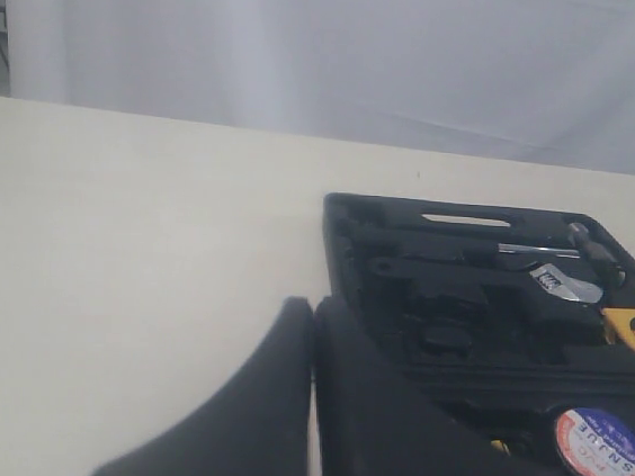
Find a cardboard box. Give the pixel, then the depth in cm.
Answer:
The camera can't see the cardboard box from here.
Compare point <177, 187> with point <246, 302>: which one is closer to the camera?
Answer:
Should be point <246, 302>.
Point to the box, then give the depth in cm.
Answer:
<348, 226>, 48.2 centimeters
